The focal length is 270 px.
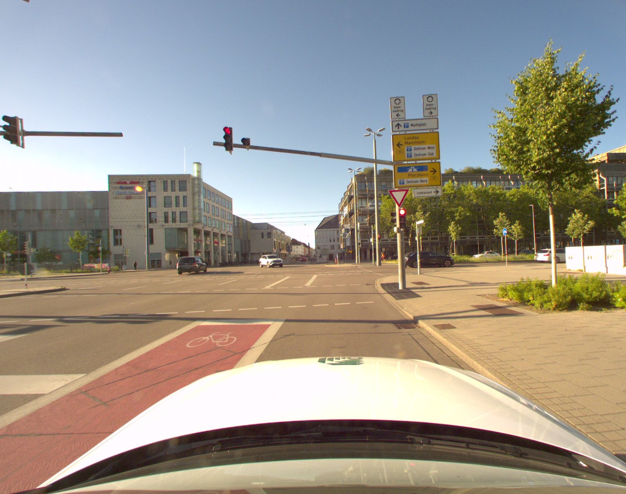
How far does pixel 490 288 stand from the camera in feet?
30.3

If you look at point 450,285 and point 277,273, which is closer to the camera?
point 450,285

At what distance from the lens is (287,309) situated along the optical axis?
775cm

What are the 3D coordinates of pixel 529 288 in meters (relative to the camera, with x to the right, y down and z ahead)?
(5.50, 1.05, 6.47)

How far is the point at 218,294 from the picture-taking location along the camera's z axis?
1133 cm

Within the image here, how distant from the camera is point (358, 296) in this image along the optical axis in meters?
9.47

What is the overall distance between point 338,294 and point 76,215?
76.1 meters

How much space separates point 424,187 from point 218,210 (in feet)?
249

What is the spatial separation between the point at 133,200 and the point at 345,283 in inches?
2616

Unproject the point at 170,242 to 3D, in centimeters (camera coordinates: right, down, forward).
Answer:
(-3143, -89, 6444)

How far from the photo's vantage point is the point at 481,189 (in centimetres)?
5411

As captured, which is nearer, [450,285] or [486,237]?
[450,285]

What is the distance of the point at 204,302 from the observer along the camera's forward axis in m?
9.43

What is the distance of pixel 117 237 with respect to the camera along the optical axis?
64951 mm

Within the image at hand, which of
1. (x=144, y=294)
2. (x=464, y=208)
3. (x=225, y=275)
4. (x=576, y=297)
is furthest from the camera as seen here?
(x=464, y=208)

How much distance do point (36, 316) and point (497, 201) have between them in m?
65.0

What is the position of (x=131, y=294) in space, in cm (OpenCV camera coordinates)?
(-748, 198, 1212)

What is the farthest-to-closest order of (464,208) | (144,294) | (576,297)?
1. (464,208)
2. (144,294)
3. (576,297)

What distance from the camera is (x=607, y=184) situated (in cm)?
6214

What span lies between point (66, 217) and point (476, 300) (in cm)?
8181

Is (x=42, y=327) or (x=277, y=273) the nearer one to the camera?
(x=42, y=327)

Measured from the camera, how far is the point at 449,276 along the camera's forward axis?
14.9 metres

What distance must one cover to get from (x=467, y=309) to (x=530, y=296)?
1531 mm
